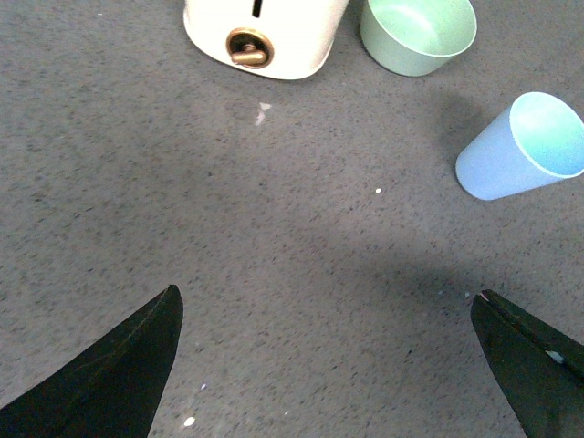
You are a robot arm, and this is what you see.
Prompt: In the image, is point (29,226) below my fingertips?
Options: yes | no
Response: no

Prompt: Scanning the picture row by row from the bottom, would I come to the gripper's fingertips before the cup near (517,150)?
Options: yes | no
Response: yes

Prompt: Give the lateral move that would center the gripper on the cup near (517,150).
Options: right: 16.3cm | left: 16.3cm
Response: right: 16.3cm

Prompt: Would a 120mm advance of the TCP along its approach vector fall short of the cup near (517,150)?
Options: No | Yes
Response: Yes

